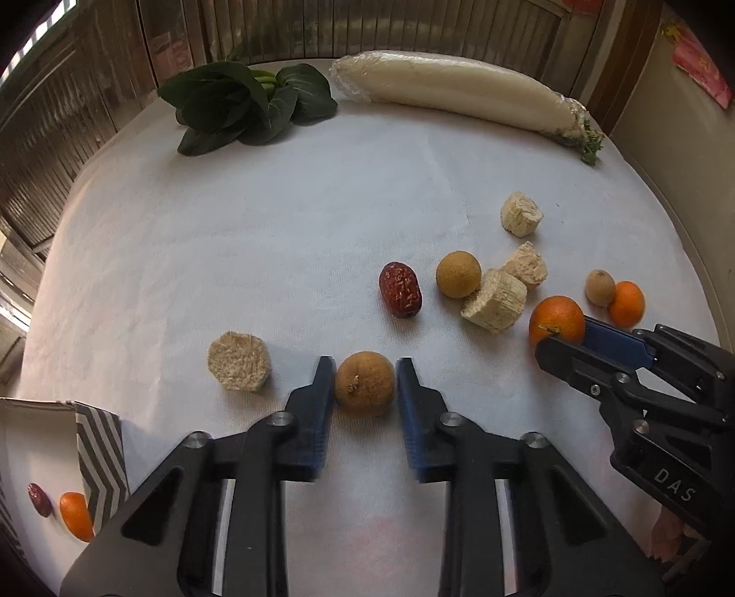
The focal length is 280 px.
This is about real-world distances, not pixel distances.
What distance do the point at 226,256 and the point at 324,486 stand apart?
0.135m

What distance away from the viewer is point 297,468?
66 mm

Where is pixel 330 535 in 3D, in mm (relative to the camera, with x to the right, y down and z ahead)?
(-15, 103, 92)

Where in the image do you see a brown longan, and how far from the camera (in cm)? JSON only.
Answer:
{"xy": [364, 384], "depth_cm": 10.3}

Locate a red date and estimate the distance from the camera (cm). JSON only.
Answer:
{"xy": [401, 290], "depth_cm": 13.2}

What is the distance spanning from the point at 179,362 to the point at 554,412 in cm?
20.1

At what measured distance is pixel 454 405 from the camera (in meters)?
0.122

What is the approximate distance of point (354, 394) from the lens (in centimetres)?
10.2

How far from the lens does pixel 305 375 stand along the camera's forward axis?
0.411 feet

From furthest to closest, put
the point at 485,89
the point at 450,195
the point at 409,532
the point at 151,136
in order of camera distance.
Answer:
the point at 151,136, the point at 485,89, the point at 450,195, the point at 409,532

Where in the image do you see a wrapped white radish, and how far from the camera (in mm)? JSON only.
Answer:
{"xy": [460, 87], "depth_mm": 211}

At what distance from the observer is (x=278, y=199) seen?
6.85 inches

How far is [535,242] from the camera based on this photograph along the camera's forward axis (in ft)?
0.561

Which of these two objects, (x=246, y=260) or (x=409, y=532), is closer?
(x=409, y=532)

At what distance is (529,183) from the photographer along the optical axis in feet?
0.662

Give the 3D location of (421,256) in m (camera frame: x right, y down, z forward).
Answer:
(0.033, -0.025, 0.158)

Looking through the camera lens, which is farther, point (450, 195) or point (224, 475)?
point (450, 195)

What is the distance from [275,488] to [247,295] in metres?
0.107

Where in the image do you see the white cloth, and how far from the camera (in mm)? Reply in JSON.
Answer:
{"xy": [276, 230], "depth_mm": 163}

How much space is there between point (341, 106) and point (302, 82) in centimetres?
4.9

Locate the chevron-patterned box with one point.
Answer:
(104,459)

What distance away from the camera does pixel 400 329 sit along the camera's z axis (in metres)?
0.138
